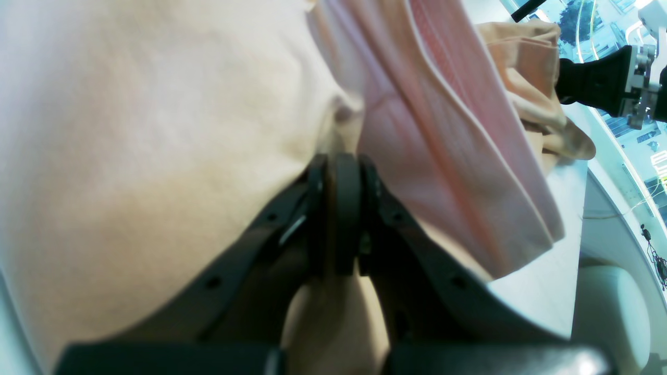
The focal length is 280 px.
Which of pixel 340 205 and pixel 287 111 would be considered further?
pixel 287 111

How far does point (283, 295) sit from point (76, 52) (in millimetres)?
115

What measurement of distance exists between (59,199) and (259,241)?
0.070m

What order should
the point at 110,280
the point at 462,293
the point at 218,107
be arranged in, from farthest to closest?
the point at 218,107 → the point at 110,280 → the point at 462,293

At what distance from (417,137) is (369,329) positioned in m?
0.095

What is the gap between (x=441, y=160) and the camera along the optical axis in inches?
5.76

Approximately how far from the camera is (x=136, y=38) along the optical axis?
0.114 m

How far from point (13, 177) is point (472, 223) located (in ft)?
0.586

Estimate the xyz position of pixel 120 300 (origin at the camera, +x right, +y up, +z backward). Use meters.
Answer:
(-0.068, -0.035, -0.088)

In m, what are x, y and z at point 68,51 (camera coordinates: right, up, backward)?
(-0.097, 0.050, -0.100)

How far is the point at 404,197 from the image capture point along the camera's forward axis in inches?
5.99

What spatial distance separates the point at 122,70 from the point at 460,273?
13.7 cm

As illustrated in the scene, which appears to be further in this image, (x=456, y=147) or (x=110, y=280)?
(x=456, y=147)

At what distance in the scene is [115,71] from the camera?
107 mm

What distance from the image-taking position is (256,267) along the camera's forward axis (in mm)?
67

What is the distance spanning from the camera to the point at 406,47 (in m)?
0.143

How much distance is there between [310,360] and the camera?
0.100 meters

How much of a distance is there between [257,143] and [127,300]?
7.3 centimetres

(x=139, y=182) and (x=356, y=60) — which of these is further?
(x=356, y=60)

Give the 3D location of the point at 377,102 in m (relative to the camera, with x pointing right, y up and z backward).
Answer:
(0.021, 0.047, -0.152)

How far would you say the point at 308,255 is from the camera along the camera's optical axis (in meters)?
0.096

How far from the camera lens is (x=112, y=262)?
0.089 meters

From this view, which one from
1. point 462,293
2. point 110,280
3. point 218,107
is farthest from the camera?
point 218,107
